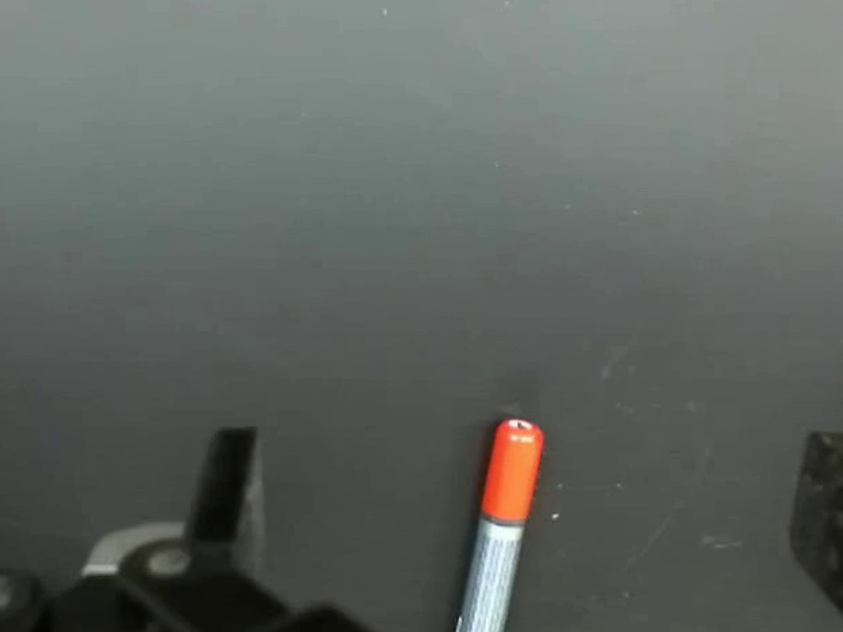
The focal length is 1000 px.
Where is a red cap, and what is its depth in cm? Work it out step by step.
Pixel: (510, 488)
Endpoints: (502, 522), (523, 421)
Apparent span = √((523 − 502)² + (522 − 421)²) = 103 px
Real span ≈ 4.1 cm
Depth = focal length × real span / apparent span = 1000 × 4.1 / 103 = 39.8 cm
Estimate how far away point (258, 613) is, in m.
0.102
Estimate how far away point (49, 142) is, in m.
0.361
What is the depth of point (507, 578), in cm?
40.2
